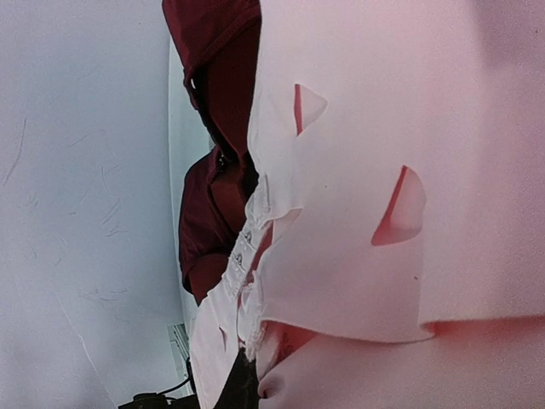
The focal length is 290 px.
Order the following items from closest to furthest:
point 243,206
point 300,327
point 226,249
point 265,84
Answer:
1. point 300,327
2. point 265,84
3. point 243,206
4. point 226,249

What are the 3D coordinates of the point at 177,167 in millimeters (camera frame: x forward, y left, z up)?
(426, 134, 57)

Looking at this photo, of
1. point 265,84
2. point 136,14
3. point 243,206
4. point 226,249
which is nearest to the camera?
point 265,84

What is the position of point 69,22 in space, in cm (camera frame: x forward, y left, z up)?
(34.2, 32.6, 30.2)

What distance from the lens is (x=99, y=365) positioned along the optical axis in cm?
49.0

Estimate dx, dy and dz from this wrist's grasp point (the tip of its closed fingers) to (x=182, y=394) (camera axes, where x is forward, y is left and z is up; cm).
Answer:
(34.8, 15.3, -29.1)

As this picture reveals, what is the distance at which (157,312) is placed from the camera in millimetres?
536

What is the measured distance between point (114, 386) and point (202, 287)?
1.775ft

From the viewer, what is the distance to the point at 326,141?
0.095m

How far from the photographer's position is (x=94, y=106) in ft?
1.326

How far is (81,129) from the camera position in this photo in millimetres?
401

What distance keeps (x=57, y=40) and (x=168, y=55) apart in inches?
7.87

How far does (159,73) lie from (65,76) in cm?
16.4

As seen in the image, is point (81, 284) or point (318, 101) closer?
point (318, 101)

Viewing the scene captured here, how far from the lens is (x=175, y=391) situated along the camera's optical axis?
430 mm

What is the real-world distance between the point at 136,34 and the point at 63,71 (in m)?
0.138

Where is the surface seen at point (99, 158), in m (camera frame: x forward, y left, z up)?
(0.426, 0.276, 0.078)

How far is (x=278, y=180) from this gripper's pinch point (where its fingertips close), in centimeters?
6.2

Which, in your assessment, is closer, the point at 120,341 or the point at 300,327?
the point at 300,327

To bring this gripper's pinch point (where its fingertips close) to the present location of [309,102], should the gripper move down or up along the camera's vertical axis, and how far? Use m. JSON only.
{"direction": "up", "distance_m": 0.087}

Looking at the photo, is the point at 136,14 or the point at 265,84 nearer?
the point at 265,84

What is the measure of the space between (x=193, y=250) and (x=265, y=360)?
0.148 meters

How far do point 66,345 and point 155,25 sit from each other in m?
0.630

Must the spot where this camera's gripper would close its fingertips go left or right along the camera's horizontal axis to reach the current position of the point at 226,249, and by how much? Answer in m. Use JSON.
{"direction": "left", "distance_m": 0.028}

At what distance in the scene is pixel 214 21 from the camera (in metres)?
0.139

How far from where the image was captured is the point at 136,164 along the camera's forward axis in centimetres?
46.0

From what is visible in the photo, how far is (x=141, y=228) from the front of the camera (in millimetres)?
487
